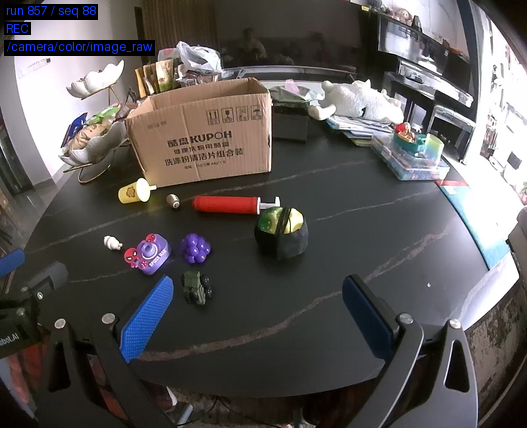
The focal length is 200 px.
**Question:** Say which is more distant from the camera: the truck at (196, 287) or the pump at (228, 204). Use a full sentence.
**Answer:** From the camera's viewpoint, the farther of the truck at (196, 287) and the pump at (228, 204) is the pump.

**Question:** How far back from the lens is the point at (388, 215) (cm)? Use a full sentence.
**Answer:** The photo places the point at (388, 215) at a depth of 28.7 centimetres.

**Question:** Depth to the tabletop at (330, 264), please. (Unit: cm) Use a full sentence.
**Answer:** From the lens, the tabletop at (330, 264) is about 23.9 centimetres away.

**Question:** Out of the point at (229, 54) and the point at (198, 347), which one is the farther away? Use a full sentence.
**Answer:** In this photo, of the point at (229, 54) and the point at (198, 347), the more distant one is the point at (229, 54).

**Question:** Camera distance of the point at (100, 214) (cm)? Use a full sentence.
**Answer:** In camera coordinates, the point at (100, 214) has a depth of 31.7 centimetres.

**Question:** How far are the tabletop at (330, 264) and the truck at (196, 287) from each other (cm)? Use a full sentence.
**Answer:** From the tabletop at (330, 264) to the truck at (196, 287) it is 16.0 centimetres.

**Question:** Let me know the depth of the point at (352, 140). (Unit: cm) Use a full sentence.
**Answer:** The camera is separated from the point at (352, 140) by 44.6 centimetres.

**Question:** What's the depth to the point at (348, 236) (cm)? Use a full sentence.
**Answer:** In camera coordinates, the point at (348, 236) has a depth of 26.4 centimetres.

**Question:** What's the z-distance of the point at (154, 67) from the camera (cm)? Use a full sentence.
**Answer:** The camera is separated from the point at (154, 67) by 108.3 centimetres.

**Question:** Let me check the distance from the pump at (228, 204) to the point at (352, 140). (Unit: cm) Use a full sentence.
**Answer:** The 3D distance between the pump at (228, 204) and the point at (352, 140) comes to 36.4 centimetres.

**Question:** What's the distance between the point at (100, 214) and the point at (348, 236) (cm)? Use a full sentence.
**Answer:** The direct distance between the point at (100, 214) and the point at (348, 236) works out to 44.8 centimetres.

